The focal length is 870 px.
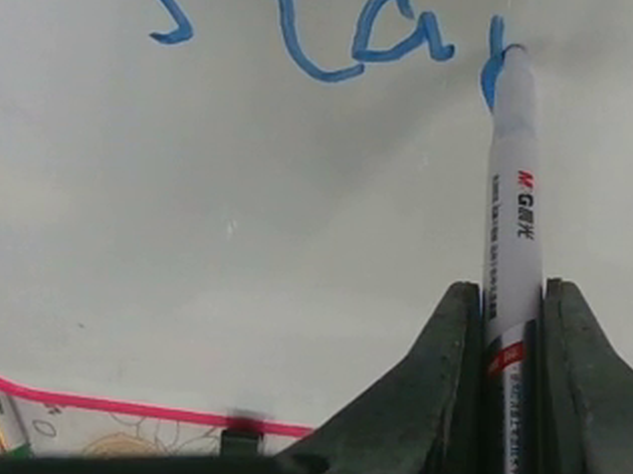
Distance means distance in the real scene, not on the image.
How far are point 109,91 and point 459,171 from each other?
0.275 ft

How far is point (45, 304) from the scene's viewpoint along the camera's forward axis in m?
0.291

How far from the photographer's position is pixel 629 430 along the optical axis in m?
0.081

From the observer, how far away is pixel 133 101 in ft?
0.715

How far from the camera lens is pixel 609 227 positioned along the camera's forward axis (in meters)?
0.215

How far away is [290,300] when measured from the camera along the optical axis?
10.54 inches

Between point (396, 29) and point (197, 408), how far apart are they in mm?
188

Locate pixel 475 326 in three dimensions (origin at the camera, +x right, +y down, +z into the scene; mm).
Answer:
(22, 13, 122)

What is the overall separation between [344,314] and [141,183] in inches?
2.77

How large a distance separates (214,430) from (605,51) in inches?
9.08

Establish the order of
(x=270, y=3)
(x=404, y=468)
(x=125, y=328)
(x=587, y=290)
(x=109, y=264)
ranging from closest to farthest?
(x=404, y=468) < (x=270, y=3) < (x=587, y=290) < (x=109, y=264) < (x=125, y=328)

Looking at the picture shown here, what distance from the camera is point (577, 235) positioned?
0.723 feet

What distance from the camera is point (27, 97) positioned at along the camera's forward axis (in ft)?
0.733

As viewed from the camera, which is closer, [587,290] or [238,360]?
[587,290]

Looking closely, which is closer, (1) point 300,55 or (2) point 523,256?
(2) point 523,256

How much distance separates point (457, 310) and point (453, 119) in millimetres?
83

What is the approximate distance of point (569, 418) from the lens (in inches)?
3.45

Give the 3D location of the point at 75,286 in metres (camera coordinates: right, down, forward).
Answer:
(-0.069, 0.014, 0.281)

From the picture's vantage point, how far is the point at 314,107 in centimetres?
20.7

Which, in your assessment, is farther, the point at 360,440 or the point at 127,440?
the point at 127,440

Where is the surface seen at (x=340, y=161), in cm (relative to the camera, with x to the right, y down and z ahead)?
(0.7, -1.9, 21.9)

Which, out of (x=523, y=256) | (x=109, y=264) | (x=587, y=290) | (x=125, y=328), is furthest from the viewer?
(x=125, y=328)
